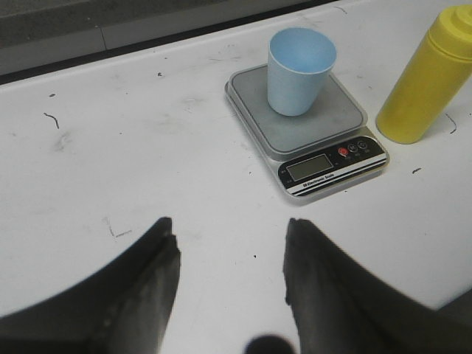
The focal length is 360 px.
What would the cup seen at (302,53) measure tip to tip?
9.8cm

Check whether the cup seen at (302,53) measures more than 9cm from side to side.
no

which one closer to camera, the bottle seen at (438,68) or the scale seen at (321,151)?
the bottle

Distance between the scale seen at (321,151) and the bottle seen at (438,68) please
15.0cm

